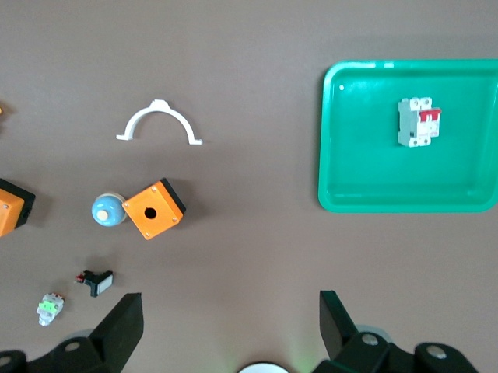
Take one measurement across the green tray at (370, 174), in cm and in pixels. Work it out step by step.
Actual span ≈ 26.4 cm
Opposite edges: (408, 61), (408, 211)
Span in pixels = 211 − 61 = 150 px
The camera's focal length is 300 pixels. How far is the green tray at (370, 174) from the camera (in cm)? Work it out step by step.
Depth = focal length × actual span / span in pixels = 300 × 26.4 / 150 = 52.8 cm
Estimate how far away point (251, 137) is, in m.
0.551
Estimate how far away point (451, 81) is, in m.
0.517
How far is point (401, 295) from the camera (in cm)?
63.2
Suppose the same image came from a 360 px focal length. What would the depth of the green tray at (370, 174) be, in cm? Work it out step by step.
Depth = focal length × actual span / span in pixels = 360 × 26.4 / 150 = 63.4 cm
